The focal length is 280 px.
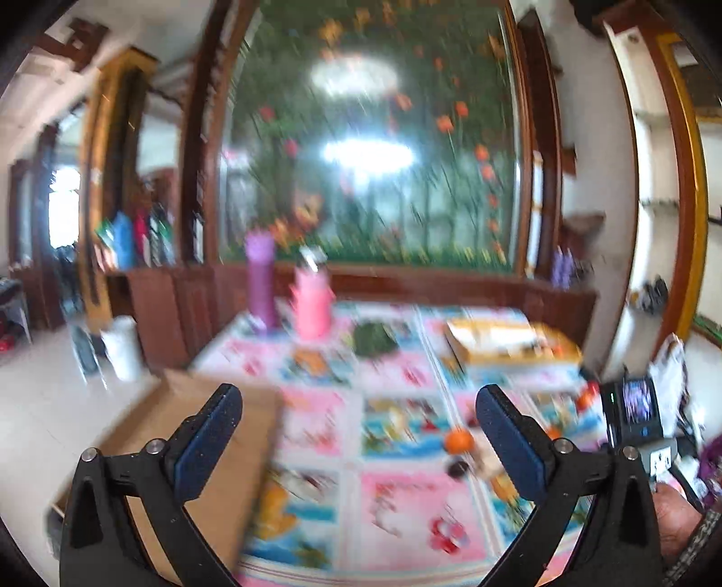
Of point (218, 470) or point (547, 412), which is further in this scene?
point (547, 412)

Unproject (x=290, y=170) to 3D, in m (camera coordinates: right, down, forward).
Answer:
(-0.373, -0.723, 1.356)

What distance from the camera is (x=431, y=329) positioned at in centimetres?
66.0

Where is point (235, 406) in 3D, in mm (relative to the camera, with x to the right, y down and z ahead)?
(-51, 42, 101)

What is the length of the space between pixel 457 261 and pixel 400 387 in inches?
48.62

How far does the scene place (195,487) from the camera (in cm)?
6.0

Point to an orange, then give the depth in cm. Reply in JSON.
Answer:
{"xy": [458, 441], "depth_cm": 28.9}

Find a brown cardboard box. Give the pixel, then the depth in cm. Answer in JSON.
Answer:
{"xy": [219, 500], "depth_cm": 20.6}

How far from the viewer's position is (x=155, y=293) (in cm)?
131.4

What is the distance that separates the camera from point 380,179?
54.68 inches

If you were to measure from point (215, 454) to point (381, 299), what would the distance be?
4.669 feet

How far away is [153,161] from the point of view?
9.685 ft

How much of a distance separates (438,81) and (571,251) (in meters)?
1.324

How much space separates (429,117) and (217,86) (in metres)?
1.251

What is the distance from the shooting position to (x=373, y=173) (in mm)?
1375

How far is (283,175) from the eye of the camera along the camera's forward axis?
1365 mm

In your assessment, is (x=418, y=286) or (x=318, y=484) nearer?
(x=318, y=484)

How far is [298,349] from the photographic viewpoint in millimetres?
553

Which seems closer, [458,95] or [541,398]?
[541,398]
